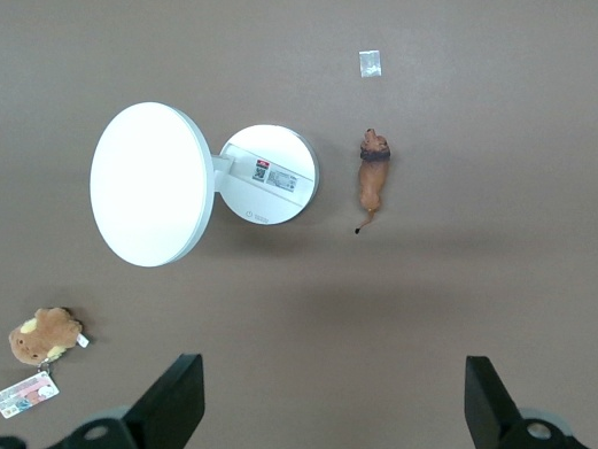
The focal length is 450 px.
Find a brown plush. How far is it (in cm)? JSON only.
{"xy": [45, 337], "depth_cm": 55.7}
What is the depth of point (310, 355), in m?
0.578
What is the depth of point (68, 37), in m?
0.537
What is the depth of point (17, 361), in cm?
59.6
